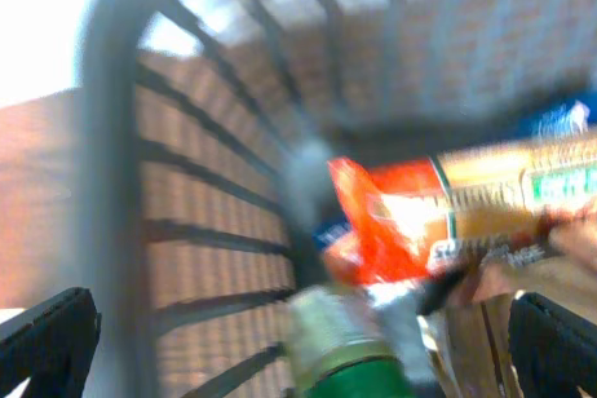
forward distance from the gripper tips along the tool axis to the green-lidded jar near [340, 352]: 3.8 inches
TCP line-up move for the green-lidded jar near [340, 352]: right by 0.9 inches, down by 5.0 inches
